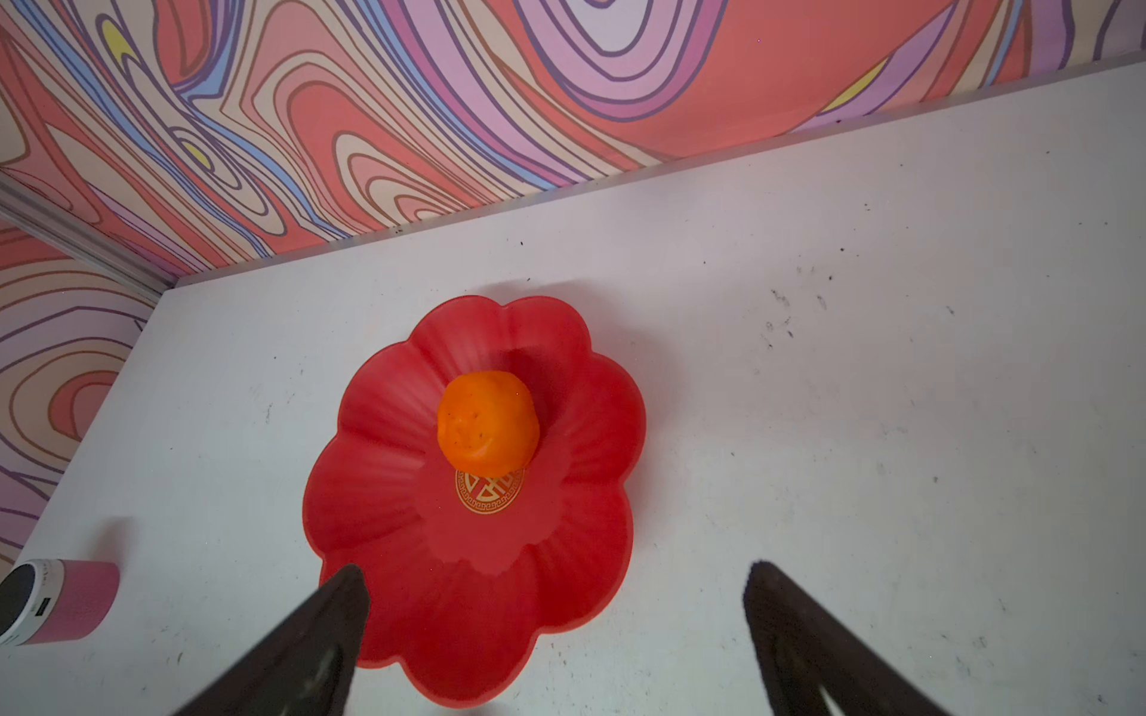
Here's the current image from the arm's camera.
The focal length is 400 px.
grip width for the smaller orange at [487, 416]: 0.07 m
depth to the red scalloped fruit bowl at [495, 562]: 0.29 m
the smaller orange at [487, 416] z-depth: 0.27 m
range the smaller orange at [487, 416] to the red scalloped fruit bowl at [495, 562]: 0.10 m
